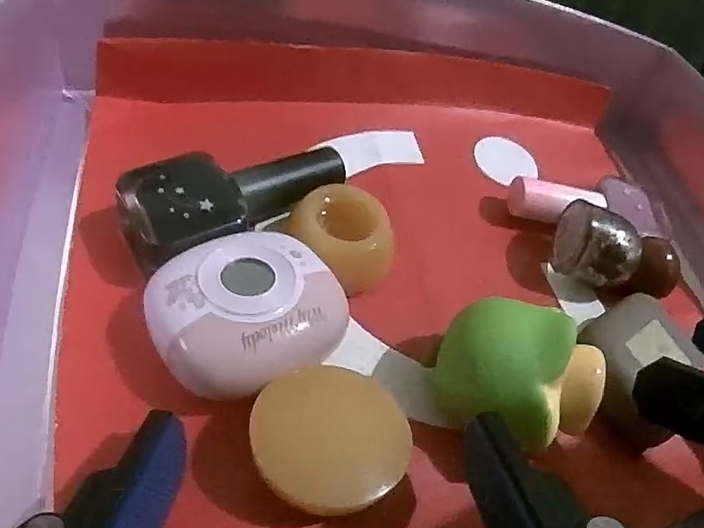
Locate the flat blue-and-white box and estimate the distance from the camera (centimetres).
No flat blue-and-white box in view

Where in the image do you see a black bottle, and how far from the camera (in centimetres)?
<222, 190>, 15.7 cm

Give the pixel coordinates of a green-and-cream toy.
<509, 369>

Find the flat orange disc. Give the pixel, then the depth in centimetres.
<331, 438>, 11.6 cm

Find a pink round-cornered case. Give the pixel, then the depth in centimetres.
<244, 317>, 12.6 cm

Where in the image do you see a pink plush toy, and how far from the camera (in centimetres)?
No pink plush toy in view

